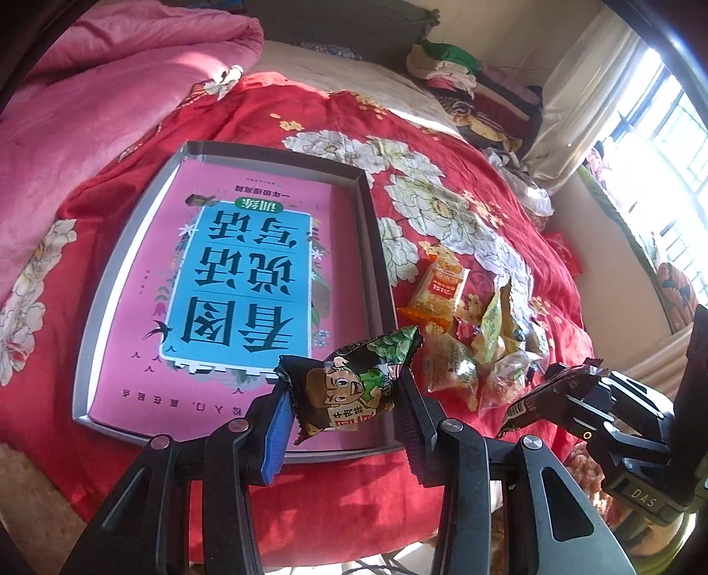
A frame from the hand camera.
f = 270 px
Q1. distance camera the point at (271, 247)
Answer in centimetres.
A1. 23.7cm

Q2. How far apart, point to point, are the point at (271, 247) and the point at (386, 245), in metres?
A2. 0.124m

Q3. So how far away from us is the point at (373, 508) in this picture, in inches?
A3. 6.2in

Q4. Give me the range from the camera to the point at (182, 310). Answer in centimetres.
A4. 18.1cm

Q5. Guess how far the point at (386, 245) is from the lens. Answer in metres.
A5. 0.292m

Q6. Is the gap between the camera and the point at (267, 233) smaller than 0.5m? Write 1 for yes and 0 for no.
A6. 1

